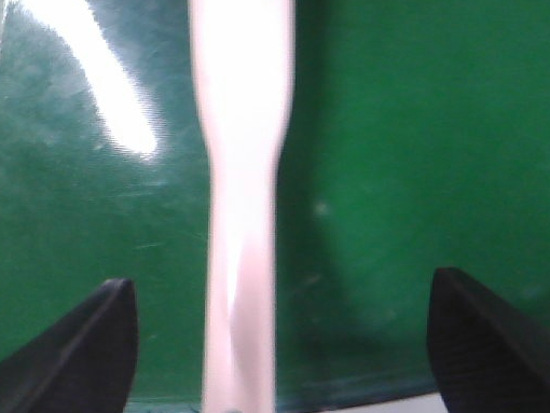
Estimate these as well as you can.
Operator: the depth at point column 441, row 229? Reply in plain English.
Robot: The camera is separated from point column 441, row 229 by 26.6 cm.
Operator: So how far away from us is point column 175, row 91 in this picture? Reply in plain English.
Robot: Point column 175, row 91 lies at roughly 25.7 cm from the camera.
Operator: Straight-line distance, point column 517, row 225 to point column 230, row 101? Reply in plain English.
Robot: The distance from point column 517, row 225 to point column 230, row 101 is 15.8 cm.
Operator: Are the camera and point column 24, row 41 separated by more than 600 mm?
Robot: no
